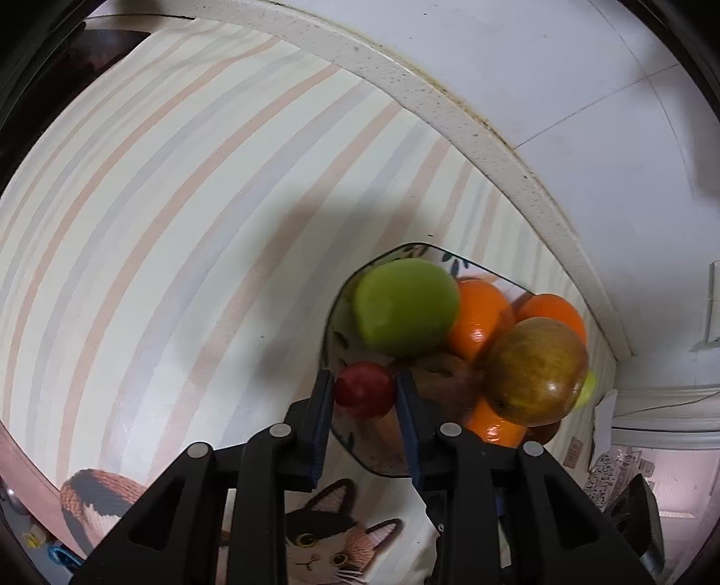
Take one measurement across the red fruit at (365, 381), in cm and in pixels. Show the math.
True size ~ 2.5 cm
Edges: (365, 361), (365, 419)
Apparent size = 419 - 361 = 58 px
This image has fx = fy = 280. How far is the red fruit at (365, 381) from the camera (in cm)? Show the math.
Depth = focal length * true size / apparent size = 280 * 2.5 / 58 = 12.1 cm
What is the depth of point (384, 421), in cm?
14.1
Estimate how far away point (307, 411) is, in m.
0.090
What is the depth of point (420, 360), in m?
0.143
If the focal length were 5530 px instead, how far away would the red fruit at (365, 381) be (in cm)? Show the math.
Depth = focal length * true size / apparent size = 5530 * 2.5 / 58 = 238.4 cm
